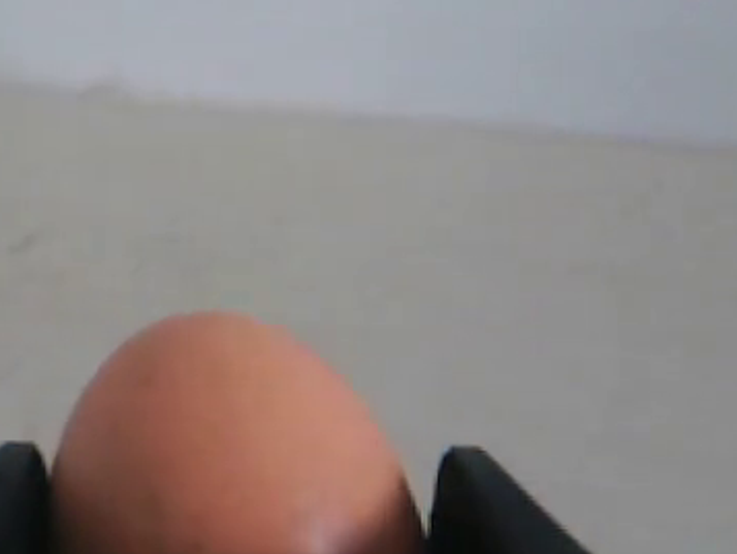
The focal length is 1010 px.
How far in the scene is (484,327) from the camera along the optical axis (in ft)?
1.225

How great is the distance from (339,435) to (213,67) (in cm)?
39.0

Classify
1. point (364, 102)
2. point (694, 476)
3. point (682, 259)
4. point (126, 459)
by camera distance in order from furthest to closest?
point (364, 102), point (682, 259), point (694, 476), point (126, 459)

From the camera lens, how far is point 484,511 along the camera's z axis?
103 millimetres

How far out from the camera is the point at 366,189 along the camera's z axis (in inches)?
17.11

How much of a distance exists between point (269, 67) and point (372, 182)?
0.260 feet

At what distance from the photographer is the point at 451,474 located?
113mm

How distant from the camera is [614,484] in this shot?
1.066ft

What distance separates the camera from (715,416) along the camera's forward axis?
340 mm

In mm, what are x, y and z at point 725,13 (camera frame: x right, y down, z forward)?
(129, -97, 391)

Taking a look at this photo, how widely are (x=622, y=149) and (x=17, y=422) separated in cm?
26.7

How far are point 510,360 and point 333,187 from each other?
4.68 inches

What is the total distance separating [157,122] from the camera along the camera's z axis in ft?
1.582

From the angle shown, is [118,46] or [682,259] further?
[118,46]

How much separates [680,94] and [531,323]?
0.396 ft

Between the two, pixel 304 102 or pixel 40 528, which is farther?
pixel 304 102

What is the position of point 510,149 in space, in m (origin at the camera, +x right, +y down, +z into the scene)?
(0.060, -0.054, 0.445)

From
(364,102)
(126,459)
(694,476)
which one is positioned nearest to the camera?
(126,459)

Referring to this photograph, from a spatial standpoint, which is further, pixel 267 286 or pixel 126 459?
pixel 267 286

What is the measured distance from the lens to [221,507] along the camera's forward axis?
10.0cm

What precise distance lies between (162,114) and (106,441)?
39.9 centimetres

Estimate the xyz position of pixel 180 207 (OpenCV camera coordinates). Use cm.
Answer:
(-8.1, -3.0, 43.5)

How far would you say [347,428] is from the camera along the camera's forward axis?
0.111 meters
